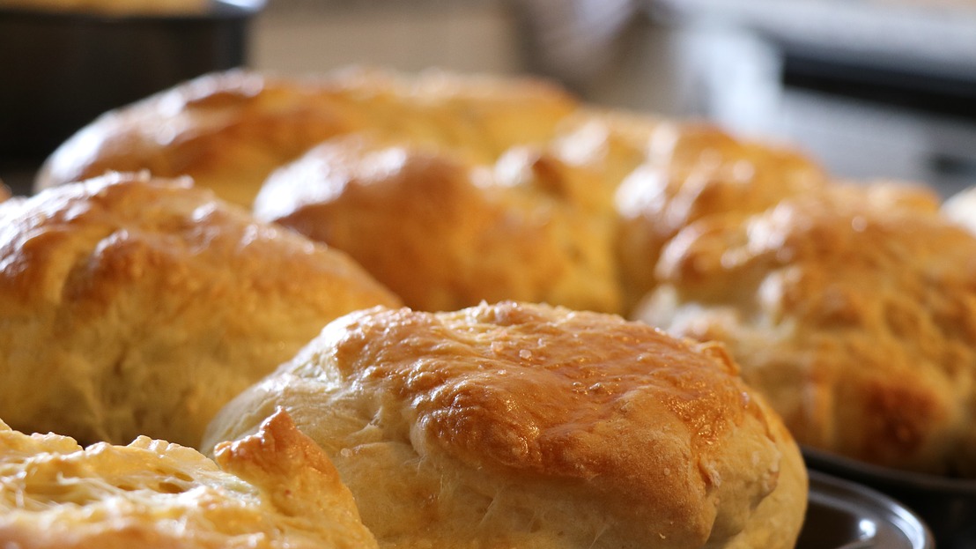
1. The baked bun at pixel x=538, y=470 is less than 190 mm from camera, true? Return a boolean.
False
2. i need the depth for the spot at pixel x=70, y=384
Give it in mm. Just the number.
374
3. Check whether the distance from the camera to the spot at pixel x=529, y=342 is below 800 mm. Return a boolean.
True
